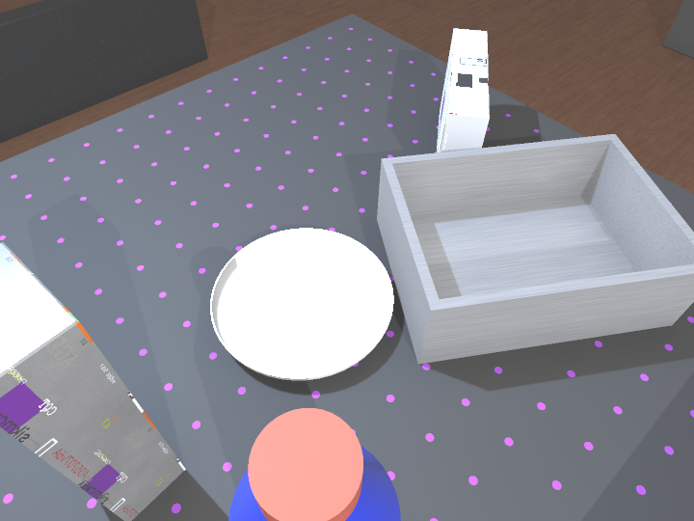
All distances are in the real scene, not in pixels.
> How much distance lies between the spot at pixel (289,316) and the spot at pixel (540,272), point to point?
196 millimetres.
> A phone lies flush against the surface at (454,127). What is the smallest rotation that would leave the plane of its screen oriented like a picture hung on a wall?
0 deg.
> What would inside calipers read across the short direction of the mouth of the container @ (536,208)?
127 millimetres.
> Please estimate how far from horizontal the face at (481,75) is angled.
0 deg.
